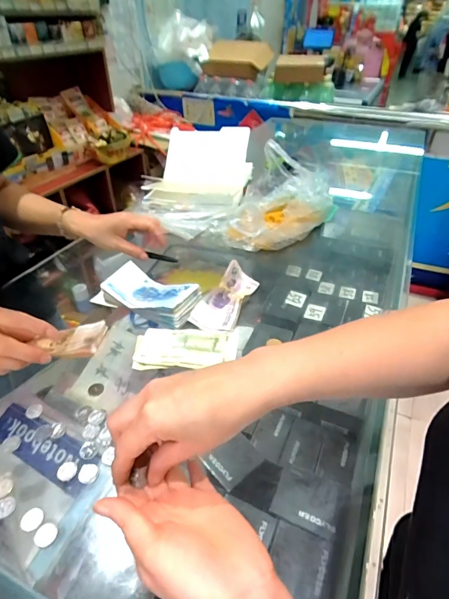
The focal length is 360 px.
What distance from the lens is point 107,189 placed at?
1.872 meters

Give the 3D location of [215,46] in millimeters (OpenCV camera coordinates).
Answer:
(-62, -1695, 2439)

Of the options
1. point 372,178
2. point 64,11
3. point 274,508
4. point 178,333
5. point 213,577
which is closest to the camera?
point 213,577

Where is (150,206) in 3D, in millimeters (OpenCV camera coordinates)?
(-166, -210, 820)

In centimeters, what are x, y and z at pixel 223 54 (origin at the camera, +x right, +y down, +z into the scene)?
(-0.8, -163.5, 242.8)

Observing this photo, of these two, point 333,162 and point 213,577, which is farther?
point 333,162

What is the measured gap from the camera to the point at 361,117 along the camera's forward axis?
6.270 ft

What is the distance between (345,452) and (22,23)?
5.954 ft

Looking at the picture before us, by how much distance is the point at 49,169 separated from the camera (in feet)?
5.139

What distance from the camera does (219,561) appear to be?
0.746 feet

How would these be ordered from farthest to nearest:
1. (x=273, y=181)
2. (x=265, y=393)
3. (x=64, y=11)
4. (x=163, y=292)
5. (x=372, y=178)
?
(x=64, y=11)
(x=372, y=178)
(x=273, y=181)
(x=163, y=292)
(x=265, y=393)

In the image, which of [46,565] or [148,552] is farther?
[46,565]

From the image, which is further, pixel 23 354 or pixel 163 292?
pixel 163 292

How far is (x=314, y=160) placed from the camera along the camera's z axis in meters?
1.507

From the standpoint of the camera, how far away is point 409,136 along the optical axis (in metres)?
1.742

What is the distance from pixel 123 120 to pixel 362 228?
161.1 centimetres

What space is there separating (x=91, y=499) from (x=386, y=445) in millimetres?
349

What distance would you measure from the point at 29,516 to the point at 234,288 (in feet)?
1.266

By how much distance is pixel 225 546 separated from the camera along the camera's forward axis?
0.239 meters

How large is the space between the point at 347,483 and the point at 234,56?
2.646 metres

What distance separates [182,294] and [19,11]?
1538 mm

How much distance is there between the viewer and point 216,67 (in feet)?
7.938

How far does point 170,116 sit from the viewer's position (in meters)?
2.260
